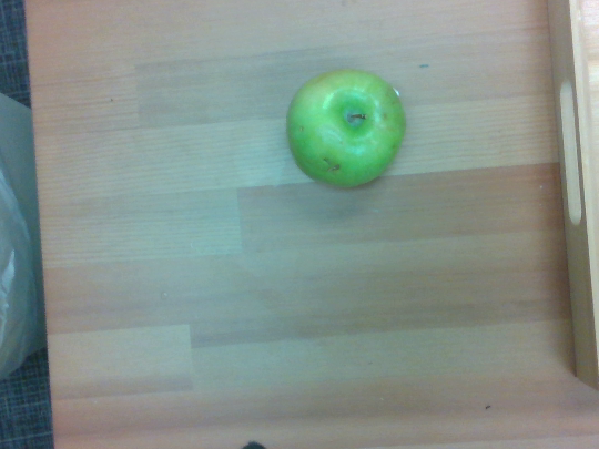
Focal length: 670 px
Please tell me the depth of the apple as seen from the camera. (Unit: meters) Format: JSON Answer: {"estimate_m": 0.377}
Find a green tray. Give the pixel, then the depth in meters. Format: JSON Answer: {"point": null, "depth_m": null}
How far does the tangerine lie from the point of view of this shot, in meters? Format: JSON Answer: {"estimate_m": null}
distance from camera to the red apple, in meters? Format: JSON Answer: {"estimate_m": null}
